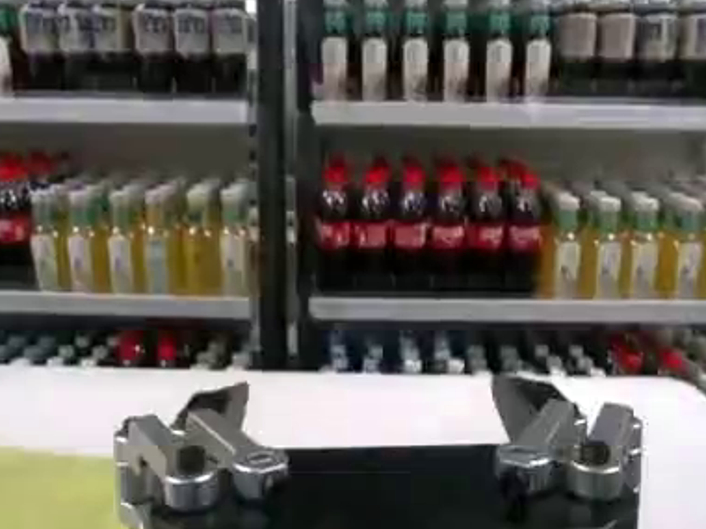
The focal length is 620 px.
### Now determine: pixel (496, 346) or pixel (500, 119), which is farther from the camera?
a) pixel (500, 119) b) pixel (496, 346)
b) pixel (496, 346)

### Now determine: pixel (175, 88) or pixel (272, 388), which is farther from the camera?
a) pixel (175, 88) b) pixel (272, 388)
a) pixel (175, 88)

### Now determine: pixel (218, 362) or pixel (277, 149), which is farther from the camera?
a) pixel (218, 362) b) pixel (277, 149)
a) pixel (218, 362)

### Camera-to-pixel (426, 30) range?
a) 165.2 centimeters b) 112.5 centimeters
b) 112.5 centimeters

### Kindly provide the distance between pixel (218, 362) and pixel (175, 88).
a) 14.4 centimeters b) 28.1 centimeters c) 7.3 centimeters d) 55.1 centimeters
d) 55.1 centimeters

